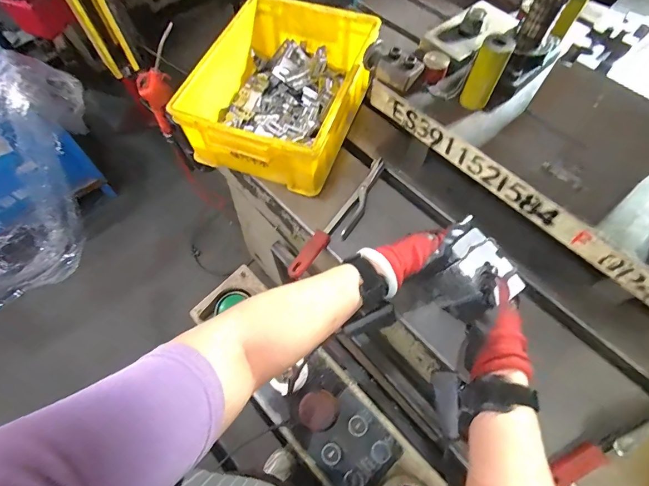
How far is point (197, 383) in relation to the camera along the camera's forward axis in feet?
0.887

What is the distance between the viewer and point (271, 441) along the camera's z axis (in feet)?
3.928

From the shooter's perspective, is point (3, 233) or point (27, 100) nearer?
point (27, 100)

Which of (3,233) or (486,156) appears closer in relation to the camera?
(486,156)

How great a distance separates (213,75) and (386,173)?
35.5 cm

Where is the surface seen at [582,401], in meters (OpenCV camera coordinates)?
(0.355, 0.219, 0.501)

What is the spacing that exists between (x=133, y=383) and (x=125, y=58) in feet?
2.308

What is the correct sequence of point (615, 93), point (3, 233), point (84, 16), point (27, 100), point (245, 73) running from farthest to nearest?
point (3, 233) > point (27, 100) > point (245, 73) > point (84, 16) > point (615, 93)

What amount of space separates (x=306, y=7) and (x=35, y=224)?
1.587 metres

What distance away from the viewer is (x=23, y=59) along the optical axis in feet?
4.154

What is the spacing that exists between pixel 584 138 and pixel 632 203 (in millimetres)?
105

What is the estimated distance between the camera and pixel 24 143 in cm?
135.9

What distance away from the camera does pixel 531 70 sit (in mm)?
569

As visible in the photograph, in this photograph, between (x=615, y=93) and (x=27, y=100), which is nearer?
(x=615, y=93)

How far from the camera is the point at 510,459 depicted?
31.0cm

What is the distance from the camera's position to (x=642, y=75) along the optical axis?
1.490 ft

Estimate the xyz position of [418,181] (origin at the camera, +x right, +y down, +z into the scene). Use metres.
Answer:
(0.173, -0.113, 0.669)

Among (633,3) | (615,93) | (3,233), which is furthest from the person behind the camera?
(3,233)

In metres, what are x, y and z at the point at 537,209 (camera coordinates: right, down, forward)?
(0.294, -0.045, 0.506)

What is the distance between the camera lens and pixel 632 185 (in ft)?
1.619

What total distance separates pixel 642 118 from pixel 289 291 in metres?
0.482

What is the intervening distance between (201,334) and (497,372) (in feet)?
0.971

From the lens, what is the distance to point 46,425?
0.202m
